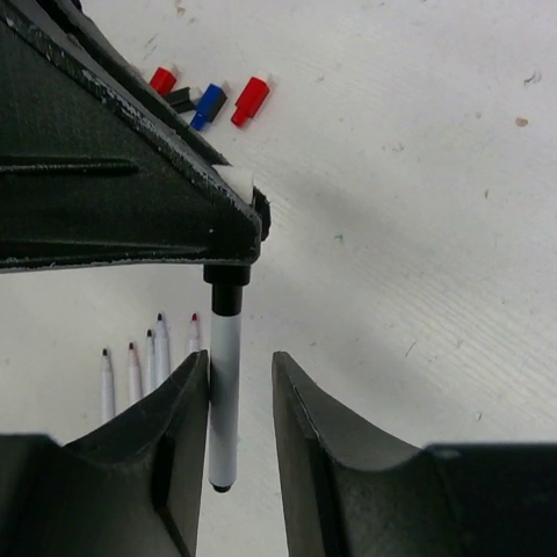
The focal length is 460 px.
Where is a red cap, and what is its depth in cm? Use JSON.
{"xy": [255, 89], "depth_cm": 31.5}
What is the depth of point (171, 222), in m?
0.109
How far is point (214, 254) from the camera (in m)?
0.112
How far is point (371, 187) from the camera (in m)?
0.291
